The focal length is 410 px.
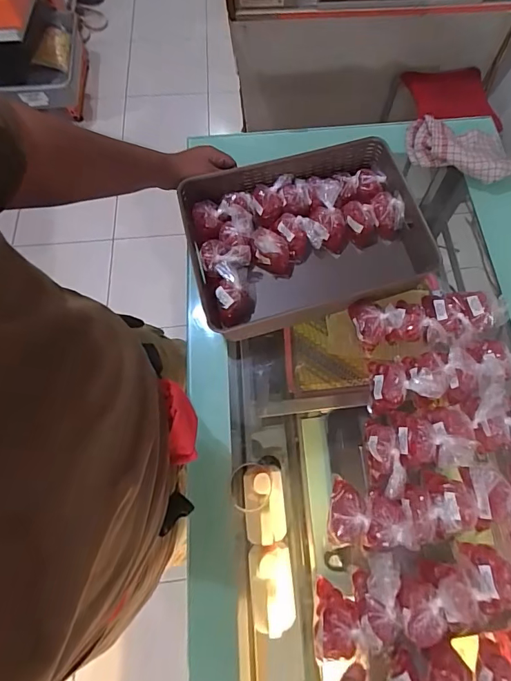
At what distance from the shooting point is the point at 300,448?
0.962 m

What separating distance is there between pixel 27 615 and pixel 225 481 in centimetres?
34.7

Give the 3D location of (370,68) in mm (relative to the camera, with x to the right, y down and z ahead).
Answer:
(414, -983, 1287)

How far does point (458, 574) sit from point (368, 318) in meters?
0.316

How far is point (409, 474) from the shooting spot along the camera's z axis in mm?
561

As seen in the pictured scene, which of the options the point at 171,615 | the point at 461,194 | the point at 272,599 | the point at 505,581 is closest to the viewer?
the point at 505,581

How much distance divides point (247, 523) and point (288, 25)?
1.276 m

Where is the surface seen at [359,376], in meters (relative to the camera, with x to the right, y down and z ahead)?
(0.207, 0.060, 0.795)

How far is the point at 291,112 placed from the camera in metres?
1.596

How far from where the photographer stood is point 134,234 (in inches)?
64.30

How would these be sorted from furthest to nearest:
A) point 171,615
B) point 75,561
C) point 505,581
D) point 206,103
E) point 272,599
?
point 206,103
point 171,615
point 272,599
point 505,581
point 75,561

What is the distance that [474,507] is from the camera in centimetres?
50.9

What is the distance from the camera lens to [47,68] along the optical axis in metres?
1.593

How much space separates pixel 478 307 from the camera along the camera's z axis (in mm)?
569

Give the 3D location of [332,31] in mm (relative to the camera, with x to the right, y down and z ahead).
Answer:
(231, -936, 1073)

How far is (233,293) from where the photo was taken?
1.952ft

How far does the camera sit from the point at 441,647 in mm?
502

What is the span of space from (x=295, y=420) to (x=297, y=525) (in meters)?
0.210

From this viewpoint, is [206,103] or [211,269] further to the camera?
[206,103]

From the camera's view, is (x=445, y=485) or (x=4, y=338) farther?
(x=445, y=485)

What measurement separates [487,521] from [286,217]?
0.497 meters

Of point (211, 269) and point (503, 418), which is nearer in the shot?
point (503, 418)

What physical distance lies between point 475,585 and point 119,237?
155.3 centimetres
